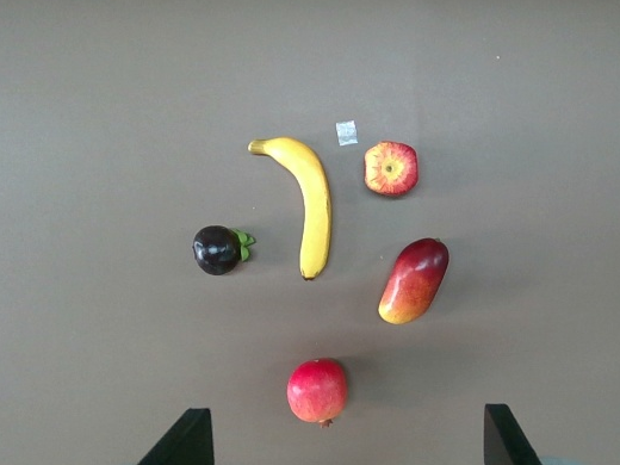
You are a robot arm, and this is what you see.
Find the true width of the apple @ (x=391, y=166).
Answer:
2.5 in.
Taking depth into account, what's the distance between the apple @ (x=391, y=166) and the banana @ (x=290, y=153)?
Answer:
5.1 in.
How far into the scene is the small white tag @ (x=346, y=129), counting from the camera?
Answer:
23.5 in.
